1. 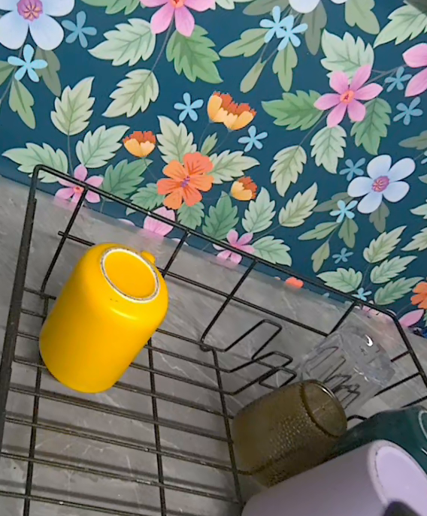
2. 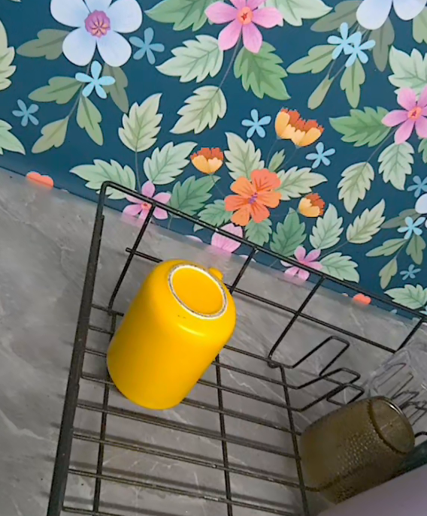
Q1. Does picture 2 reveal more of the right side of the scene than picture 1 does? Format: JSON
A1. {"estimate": "no"}

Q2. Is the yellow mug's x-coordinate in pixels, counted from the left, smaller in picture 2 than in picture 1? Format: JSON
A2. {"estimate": "no"}

